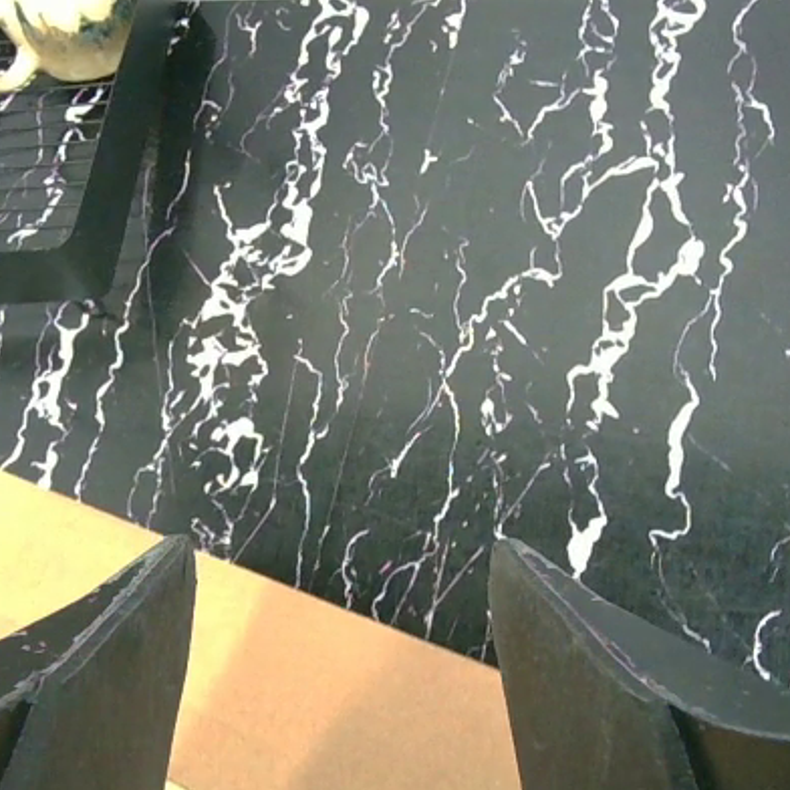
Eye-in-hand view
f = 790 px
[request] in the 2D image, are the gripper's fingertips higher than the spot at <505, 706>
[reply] yes
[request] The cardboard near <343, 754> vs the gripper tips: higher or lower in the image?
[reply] lower
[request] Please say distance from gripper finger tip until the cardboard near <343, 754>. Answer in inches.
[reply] 2.1
